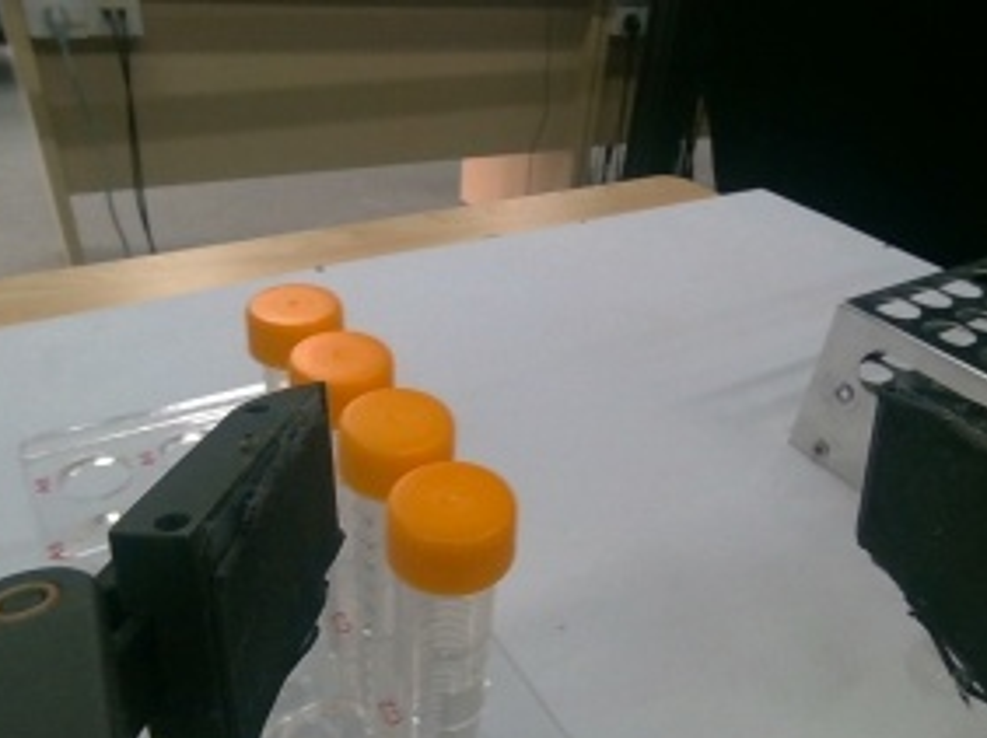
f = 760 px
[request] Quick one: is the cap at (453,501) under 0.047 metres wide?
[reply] yes
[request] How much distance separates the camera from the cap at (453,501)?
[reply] 0.120 metres
